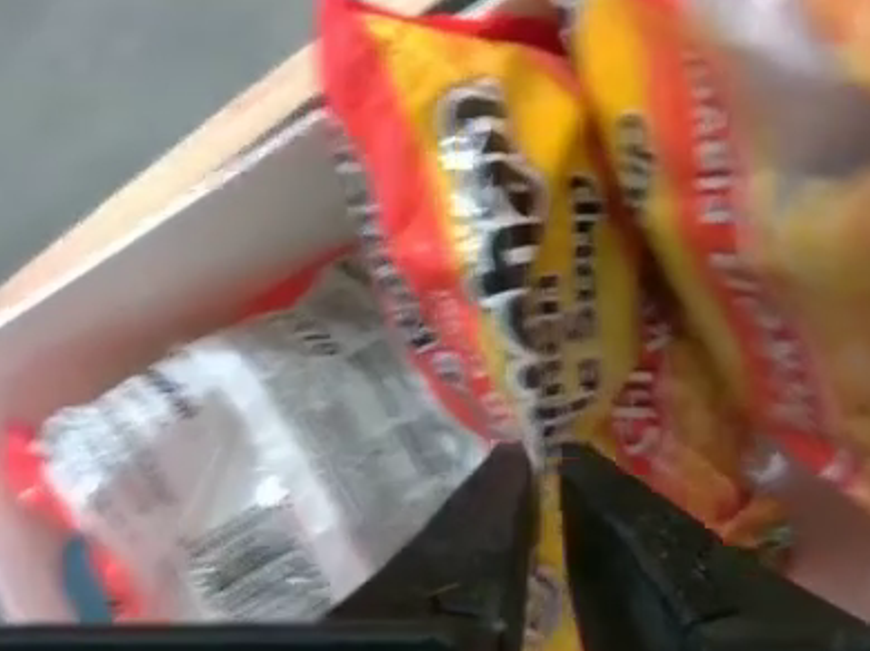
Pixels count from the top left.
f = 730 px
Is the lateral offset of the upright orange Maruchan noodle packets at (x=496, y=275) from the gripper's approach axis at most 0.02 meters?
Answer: no
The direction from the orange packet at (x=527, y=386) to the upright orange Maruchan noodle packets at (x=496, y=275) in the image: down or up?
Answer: up
